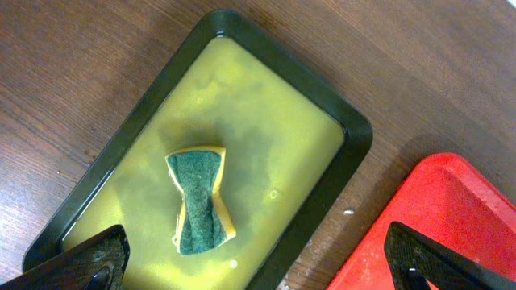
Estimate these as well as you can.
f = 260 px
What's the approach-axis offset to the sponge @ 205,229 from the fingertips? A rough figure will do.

Approximately 10 centimetres.

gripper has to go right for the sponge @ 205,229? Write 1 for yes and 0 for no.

0

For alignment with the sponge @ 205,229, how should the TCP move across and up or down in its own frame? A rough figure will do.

Left: 5 centimetres and down: 10 centimetres.

